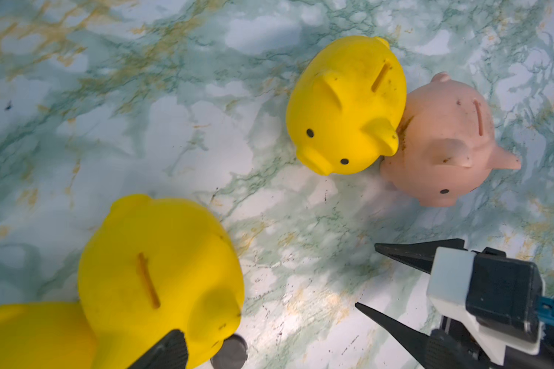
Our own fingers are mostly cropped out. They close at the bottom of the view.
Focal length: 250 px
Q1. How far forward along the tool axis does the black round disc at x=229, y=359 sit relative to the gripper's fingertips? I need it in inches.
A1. 3.6in

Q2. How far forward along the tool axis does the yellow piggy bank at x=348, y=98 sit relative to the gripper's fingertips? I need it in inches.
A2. 5.2in

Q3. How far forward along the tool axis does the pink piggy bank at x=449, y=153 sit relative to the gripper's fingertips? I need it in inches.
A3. 5.6in

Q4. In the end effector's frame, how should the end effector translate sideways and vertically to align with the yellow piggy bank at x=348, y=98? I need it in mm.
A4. right by 34mm / up by 69mm

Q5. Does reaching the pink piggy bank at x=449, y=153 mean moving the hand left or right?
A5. right

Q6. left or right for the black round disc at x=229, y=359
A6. left

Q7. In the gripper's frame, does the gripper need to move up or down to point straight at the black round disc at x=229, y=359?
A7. down

